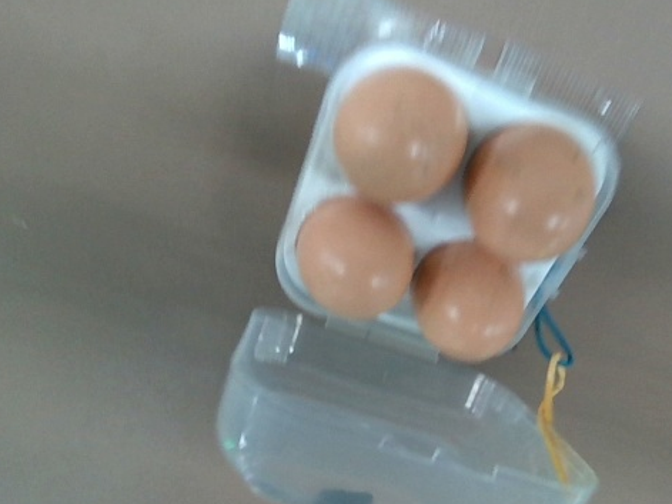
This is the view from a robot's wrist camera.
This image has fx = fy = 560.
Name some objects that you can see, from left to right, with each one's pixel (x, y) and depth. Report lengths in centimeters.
- brown egg: [355, 256]; 19.4 cm
- brown egg: [400, 134]; 17.1 cm
- brown egg: [468, 303]; 20.1 cm
- brown egg: [530, 189]; 17.3 cm
- blue rubber band: [544, 320]; 26.0 cm
- yellow rubber band: [555, 376]; 27.5 cm

